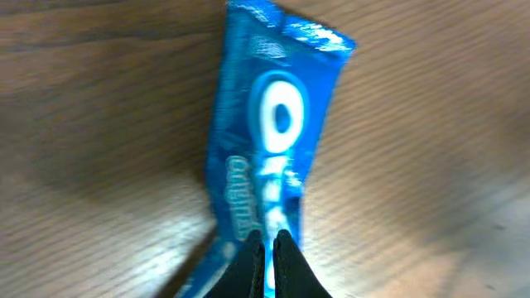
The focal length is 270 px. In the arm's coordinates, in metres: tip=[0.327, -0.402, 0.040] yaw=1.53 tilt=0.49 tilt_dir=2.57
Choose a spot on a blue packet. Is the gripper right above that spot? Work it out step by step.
Blue packet: at (286, 55)
Going straight down, the gripper lands at: (255, 232)
Error right in the image ≈ 0.012 m
Error up in the image ≈ 0.072 m
Image right, in the arm's axes = (cos(yaw), sin(yaw)) = (cos(1.53), sin(1.53)) = (0.041, 0.999)
Image up, in the arm's axes = (-sin(yaw), cos(yaw)) = (-0.999, 0.041)
Move = error right · image right + error up · image up = 0.012 · (0.041, 0.999) + 0.072 · (-0.999, 0.041) = (-0.071, 0.015) m
Goal = tip + move = (0.327, -0.402) + (-0.071, 0.015) = (0.256, -0.387) m
Length of the move = √((-0.071)² + 0.015²) = 0.073 m
Lined up (within 0.02 m)? 0.073 ≥ 0.02, so no
